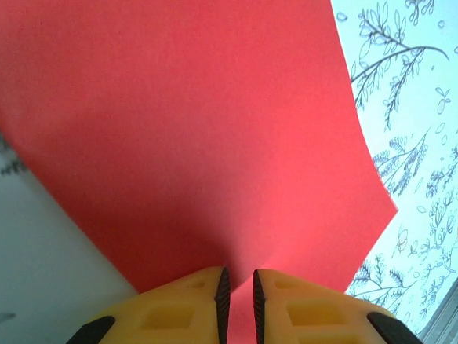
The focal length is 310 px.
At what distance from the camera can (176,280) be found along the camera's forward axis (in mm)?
81

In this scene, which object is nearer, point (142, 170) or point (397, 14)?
point (142, 170)

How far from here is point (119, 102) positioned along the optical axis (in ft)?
0.213

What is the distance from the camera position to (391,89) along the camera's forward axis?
128 mm

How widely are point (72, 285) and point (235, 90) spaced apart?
2.41 inches

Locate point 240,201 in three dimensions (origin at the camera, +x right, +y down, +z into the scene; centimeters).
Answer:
(0.3, 0.9, 9.0)

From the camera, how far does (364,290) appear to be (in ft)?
0.502

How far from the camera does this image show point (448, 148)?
7.04 inches

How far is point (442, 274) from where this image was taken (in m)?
0.222

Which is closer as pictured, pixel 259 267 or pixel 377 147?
pixel 259 267

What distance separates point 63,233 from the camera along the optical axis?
66 millimetres

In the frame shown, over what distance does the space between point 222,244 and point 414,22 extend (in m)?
0.125

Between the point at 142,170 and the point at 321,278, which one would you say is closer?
the point at 142,170

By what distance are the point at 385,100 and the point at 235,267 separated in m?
0.094

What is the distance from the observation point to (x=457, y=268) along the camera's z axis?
24.2 centimetres

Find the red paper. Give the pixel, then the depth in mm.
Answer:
(217,122), 80 mm

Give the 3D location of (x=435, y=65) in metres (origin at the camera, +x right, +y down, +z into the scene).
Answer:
(0.102, -0.053, 0.147)

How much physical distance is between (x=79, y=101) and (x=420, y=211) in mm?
185
